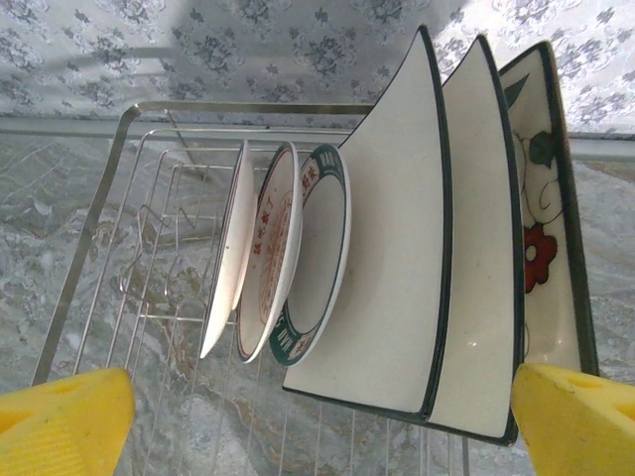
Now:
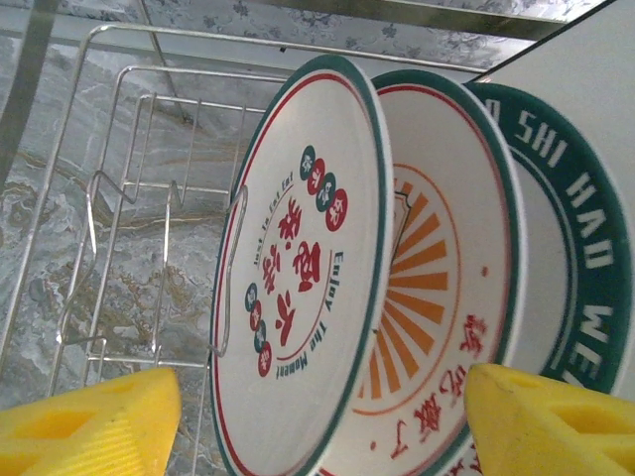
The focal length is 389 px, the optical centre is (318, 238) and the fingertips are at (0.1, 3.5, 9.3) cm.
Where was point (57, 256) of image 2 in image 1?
[126, 262]
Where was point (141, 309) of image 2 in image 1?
[172, 293]
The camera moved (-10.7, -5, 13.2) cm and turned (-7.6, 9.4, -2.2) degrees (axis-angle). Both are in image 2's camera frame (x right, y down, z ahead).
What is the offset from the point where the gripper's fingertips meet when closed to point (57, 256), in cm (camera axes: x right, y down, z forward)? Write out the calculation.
In image 1: (126, 262)
Lens distortion: small
Corrected for the turn = (126, 262) rotated by (7.6, -9.4, 2.2) degrees = (38, 201)
Shift in y = 201 − 256 = -55 px
Pixels from centre = 201 − 238 = -37 px
Depth = (focal length × move down − pixels from centre × move ahead) ÷ shift = (389 × (-5) − (-37) × 13.2) ÷ (-55) = (-1945 − (-488.4)) ÷ (-55) = -1456.6 ÷ (-55) = 26.5 cm
Right of the camera ≈ -18.1 cm
Down from the camera ≈ 1.2 cm
From the fingertips = (right, down, depth) − fingertips = (-18.1, 1.2, 26.5) − (0.1, 3.5, 9.3) = (-18.2, -2.3, 17.2) cm
Would closing now pinch that exact spot? no
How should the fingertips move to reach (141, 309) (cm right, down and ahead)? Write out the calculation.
In image 1: (172, 293)
Lens distortion: small
Corrected for the turn = (172, 293) rotated by (7.6, -9.4, 2.2) degrees = (94, 236)
Shift in y = 236 − 309 = -73 px
Pixels from centre = 236 − 238 = -2 px
Depth = (focal length × move down − pixels from centre × move ahead) ÷ shift = (389 × (-5) − (-2) × 13.2) ÷ (-73) = (-1945 − (-26.4)) ÷ (-73) = -1918.6 ÷ (-73) = 26.3 cm
Right of the camera ≈ -12.1 cm
Down from the camera ≈ 4.9 cm
From the fingertips = (right, down, depth) − fingertips = (-12.1, 4.9, 26.3) − (0.1, 3.5, 9.3) = (-12.2, 1.4, 17.0) cm
Would closing now pinch that exact spot? no
